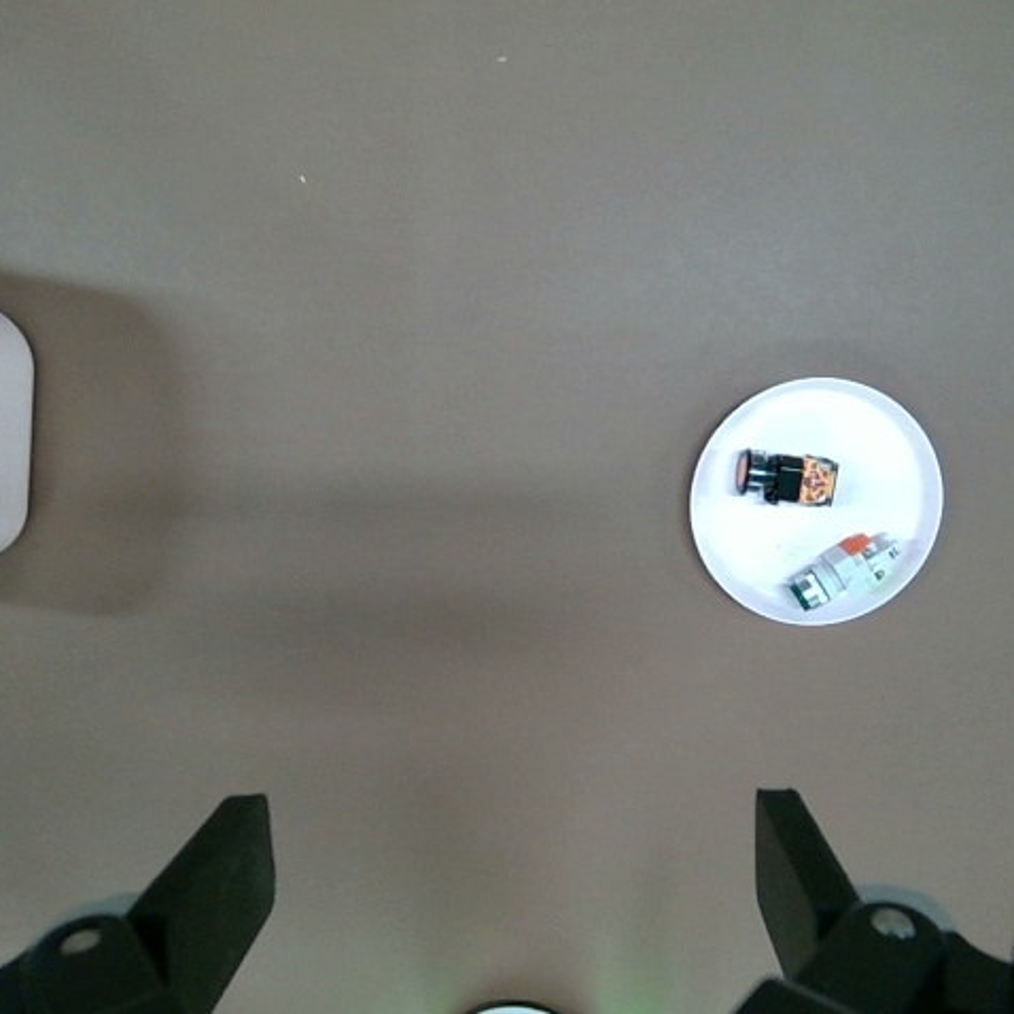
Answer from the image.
Relative to the camera, the white plate at x=754, y=546 sits at a depth of 62.3 centimeters.
The width across the white plate at x=754, y=546 works out to 18.5 centimeters.
